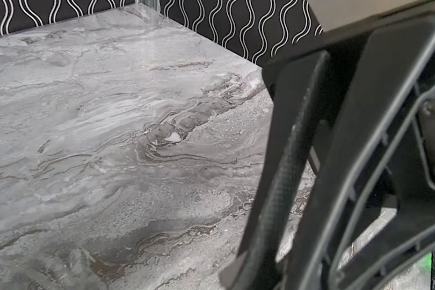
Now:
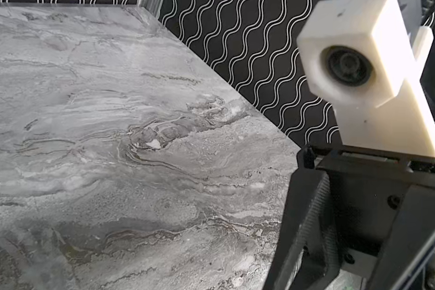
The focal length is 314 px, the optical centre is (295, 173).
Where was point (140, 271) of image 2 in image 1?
[179, 275]
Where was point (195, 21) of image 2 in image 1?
[195, 1]
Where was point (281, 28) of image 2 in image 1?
out of view
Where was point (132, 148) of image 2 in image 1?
[150, 147]
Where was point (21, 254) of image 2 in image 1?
[51, 281]
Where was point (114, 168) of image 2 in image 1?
[135, 171]
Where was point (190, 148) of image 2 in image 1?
[212, 133]
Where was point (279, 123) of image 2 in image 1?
hidden
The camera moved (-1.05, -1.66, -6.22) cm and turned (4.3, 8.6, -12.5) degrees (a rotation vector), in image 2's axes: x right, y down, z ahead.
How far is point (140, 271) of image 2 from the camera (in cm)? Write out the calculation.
Match in image 1: (179, 275)
Lens distortion: small, but non-square pixels can throw off triangulation
Estimated depth ~ 34.9 cm
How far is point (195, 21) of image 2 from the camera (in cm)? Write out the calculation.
Match in image 1: (195, 1)
Lens distortion: small, but non-square pixels can throw off triangulation
Estimated depth ~ 75.3 cm
